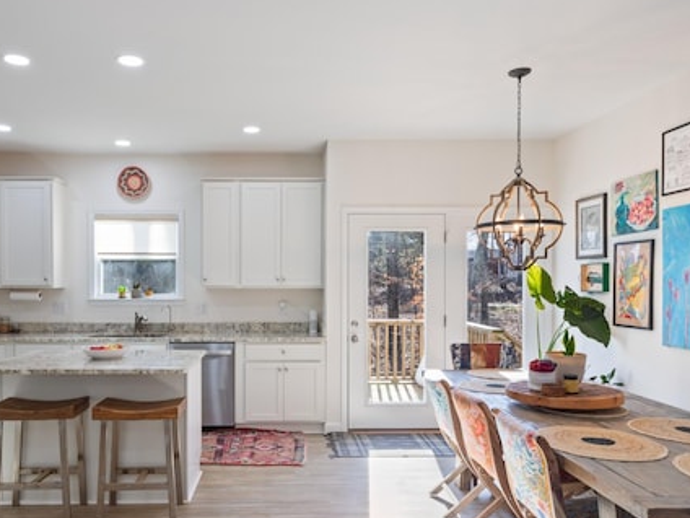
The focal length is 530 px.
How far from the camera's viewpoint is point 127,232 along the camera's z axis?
5.51 metres

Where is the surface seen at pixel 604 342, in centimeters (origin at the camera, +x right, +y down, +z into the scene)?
(137, 46, 303)

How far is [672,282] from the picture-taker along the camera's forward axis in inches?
150

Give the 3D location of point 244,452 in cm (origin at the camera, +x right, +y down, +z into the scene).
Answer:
(-85, 164, 436)

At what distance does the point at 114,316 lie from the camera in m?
5.42

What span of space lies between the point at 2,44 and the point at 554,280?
4.90m

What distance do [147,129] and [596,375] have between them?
14.4 feet

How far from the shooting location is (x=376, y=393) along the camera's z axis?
17.0 ft

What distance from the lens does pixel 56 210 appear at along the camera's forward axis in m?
5.11

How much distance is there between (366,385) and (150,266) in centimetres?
260

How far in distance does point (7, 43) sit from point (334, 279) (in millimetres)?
3242

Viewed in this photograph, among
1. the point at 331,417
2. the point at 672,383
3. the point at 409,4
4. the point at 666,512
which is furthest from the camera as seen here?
the point at 331,417

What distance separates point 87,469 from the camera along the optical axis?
3.25 meters

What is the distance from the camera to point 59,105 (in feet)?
12.8

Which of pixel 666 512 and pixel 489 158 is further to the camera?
pixel 489 158

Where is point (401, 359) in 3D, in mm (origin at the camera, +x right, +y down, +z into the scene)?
(521, 975, 5213)

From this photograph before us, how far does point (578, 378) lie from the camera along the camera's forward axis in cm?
306

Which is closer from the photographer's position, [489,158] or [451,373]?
[451,373]

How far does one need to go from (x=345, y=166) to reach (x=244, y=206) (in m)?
1.08

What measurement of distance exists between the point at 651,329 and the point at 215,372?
355 centimetres

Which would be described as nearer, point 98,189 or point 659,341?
point 659,341

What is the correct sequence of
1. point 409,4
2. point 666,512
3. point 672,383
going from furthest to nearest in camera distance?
point 672,383 → point 409,4 → point 666,512

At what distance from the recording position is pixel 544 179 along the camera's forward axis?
5476 mm
